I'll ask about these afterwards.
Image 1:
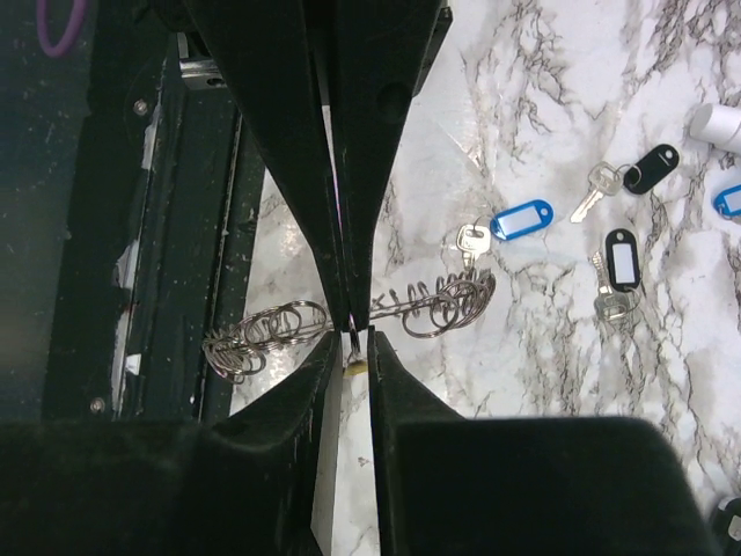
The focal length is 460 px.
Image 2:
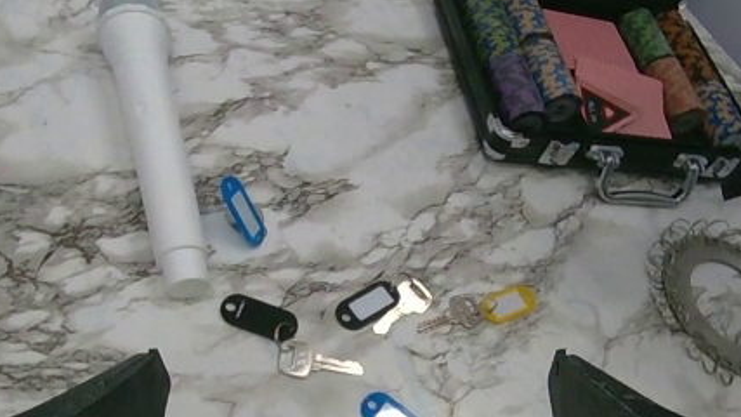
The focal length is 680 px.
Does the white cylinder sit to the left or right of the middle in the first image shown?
right
